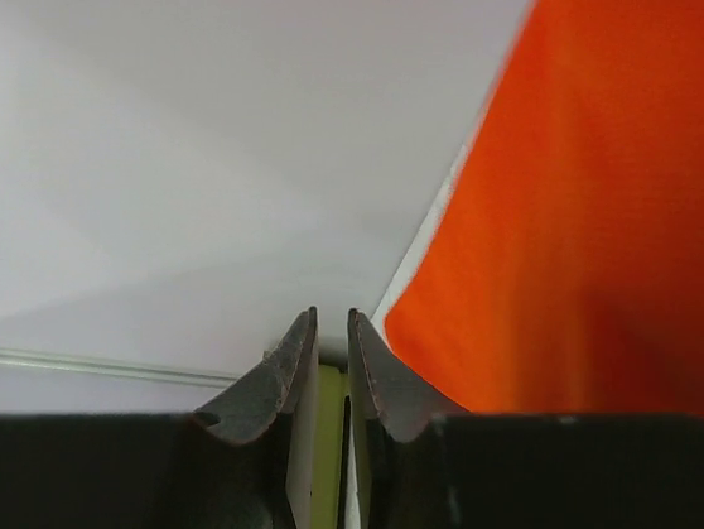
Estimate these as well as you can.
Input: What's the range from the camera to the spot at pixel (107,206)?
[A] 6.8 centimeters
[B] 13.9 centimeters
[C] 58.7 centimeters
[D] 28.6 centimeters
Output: C
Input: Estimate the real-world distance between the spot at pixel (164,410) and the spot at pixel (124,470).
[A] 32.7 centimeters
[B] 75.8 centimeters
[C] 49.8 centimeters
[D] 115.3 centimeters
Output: D
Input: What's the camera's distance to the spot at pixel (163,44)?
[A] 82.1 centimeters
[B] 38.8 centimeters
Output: B
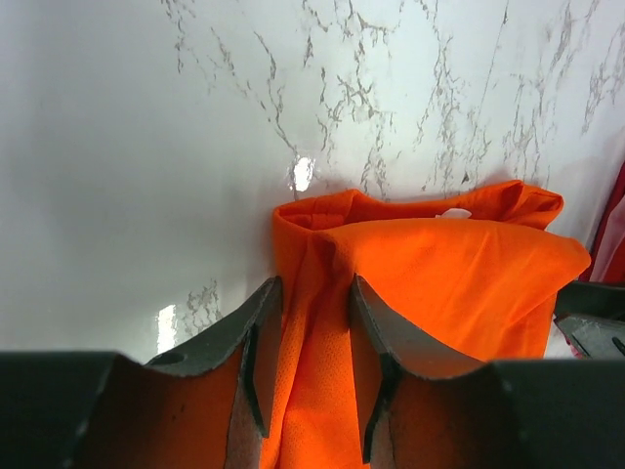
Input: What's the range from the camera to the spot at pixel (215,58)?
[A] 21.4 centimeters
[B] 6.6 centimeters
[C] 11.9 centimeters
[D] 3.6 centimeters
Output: C
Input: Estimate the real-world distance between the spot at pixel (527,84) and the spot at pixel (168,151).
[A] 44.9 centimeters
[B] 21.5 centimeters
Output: B
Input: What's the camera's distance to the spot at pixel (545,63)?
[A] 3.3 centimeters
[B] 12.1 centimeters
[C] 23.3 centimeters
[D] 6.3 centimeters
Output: C
